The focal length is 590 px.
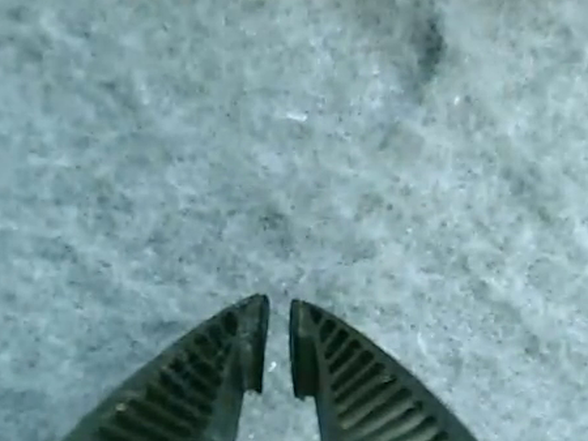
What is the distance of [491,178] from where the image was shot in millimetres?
140

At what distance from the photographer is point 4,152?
0.129 metres

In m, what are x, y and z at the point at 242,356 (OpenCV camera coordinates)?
(-0.009, 0.024, 0.105)

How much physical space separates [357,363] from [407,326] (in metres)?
0.037

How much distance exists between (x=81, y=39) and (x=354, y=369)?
9.3 cm

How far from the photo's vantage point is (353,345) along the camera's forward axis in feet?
0.352

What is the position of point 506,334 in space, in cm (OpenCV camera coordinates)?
(5.0, 2.7, 13.8)

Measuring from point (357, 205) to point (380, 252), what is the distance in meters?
0.012

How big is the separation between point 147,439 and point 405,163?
83 millimetres

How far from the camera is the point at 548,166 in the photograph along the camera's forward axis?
0.141 metres

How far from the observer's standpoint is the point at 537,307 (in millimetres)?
139

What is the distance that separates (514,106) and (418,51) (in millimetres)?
27

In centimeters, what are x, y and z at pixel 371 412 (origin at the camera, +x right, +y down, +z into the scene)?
(1.2, 2.9, 9.1)

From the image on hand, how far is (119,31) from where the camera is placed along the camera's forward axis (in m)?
0.134

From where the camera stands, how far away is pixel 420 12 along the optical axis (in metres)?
0.141

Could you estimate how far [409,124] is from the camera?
0.456ft

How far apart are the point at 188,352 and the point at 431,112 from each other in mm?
79

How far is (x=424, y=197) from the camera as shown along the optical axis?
0.452ft
